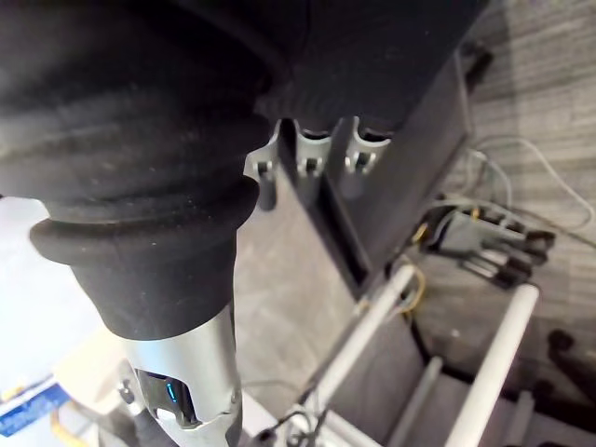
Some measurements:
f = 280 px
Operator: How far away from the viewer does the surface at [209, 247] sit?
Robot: 6.4 cm.
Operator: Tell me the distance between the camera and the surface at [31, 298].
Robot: 49.7 cm.
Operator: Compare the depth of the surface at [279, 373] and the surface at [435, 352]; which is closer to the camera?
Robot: The surface at [279, 373].
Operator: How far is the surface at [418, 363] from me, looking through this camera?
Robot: 144.1 cm.
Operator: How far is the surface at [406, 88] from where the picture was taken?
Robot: 8.1 cm.
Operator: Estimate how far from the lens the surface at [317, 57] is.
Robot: 6.7 cm.
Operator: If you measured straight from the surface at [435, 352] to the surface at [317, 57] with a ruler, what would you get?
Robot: 157.4 cm.
